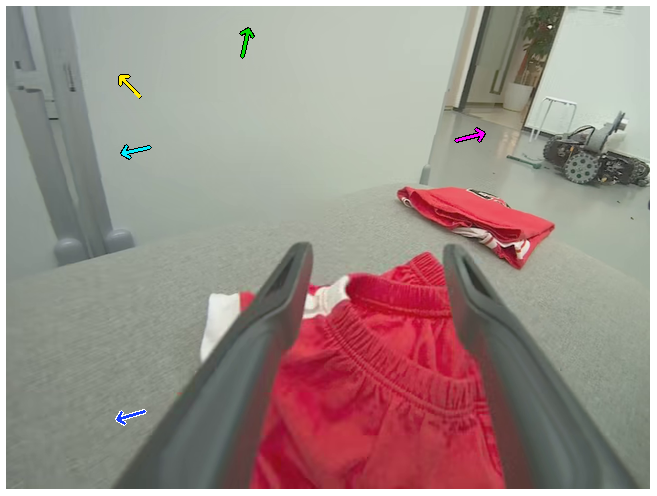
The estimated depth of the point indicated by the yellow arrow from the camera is 502 millimetres.
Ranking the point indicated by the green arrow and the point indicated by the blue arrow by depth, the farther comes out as the point indicated by the green arrow.
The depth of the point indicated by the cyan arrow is 556 millimetres.
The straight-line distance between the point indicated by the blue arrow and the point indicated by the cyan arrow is 486 millimetres.
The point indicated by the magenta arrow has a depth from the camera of 2862 millimetres.
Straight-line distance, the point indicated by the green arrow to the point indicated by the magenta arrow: 2873 millimetres.
